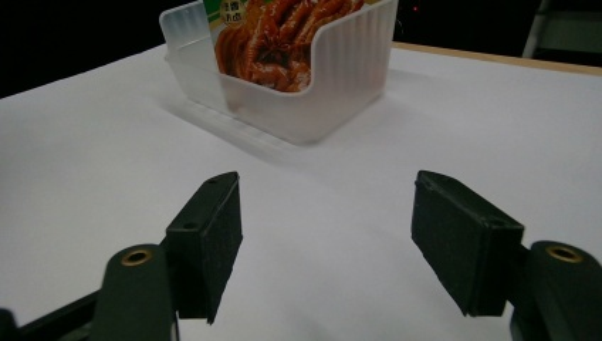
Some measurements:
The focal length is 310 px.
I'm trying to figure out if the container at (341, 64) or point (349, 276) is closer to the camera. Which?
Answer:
point (349, 276)
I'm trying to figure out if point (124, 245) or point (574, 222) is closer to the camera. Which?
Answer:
point (574, 222)
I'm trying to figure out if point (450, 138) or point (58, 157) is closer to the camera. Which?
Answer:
point (450, 138)
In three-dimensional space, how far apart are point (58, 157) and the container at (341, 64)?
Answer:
28.4 centimetres
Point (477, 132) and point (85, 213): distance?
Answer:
31.3 centimetres
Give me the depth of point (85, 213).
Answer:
23.0 centimetres
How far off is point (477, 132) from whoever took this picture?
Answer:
25.0 centimetres
